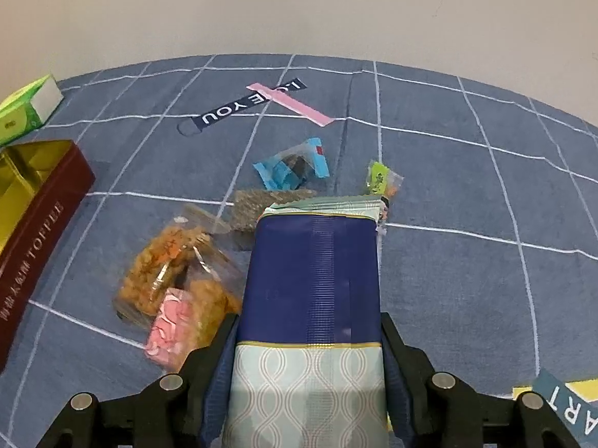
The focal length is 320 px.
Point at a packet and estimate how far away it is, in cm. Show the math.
Pixel: (286, 170)
Edge pixels: (261, 178), (323, 156)
Span in the image = √((323 - 261)² + (178 - 156)²) = 66 px
Actual span ≈ 5.4 cm
Distance from the camera = focal length × actual span / span in the image = 320 × 5.4 / 66 = 26.2 cm
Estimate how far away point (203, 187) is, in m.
0.26
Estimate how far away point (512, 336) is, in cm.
18.1
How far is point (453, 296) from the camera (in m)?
0.20
